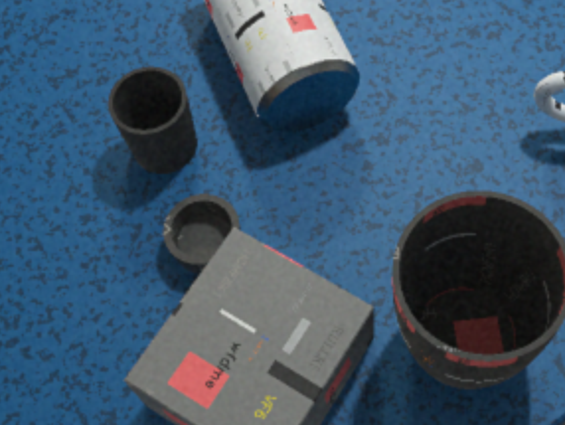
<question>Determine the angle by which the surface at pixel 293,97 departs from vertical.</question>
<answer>0°</answer>
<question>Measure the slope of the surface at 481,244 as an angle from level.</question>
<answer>83°</answer>
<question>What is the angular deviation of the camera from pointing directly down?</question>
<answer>25°</answer>
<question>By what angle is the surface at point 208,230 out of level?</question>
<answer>0°</answer>
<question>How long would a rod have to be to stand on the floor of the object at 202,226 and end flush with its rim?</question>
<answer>0.7 inches</answer>
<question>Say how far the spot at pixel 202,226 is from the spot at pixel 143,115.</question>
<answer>3.2 inches</answer>
